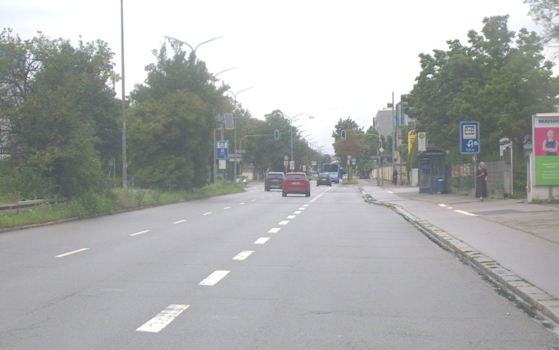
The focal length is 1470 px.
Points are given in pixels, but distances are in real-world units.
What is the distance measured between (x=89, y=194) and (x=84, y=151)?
115 inches

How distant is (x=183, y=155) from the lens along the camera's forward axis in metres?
79.8

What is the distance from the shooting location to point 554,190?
183ft

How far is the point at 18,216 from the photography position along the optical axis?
36903 mm

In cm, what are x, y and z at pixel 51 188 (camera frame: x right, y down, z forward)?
(-693, 41, 4466)

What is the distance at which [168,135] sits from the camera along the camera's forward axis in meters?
79.4

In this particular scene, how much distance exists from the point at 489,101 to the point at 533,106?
2.37m

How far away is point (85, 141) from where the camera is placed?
152ft

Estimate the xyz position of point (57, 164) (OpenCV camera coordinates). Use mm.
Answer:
(-6772, -315, 44813)

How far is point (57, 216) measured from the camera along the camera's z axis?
41725mm

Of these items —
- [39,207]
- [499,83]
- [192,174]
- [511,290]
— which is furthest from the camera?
[192,174]

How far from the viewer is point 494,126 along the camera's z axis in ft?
238

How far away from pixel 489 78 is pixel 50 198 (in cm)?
3534

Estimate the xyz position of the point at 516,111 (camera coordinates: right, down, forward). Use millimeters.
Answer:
(11041, -2946, 68546)

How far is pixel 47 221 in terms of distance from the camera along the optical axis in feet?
132

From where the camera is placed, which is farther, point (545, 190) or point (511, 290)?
point (545, 190)

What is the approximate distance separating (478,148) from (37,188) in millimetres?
33808

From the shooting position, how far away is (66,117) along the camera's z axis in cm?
4560

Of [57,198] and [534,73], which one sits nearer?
[57,198]

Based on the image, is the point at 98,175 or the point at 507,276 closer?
the point at 507,276

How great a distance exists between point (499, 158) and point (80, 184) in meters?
31.1

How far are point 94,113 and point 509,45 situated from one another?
101 ft

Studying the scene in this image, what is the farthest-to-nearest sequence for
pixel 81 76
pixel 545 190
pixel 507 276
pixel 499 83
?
pixel 499 83 → pixel 545 190 → pixel 81 76 → pixel 507 276
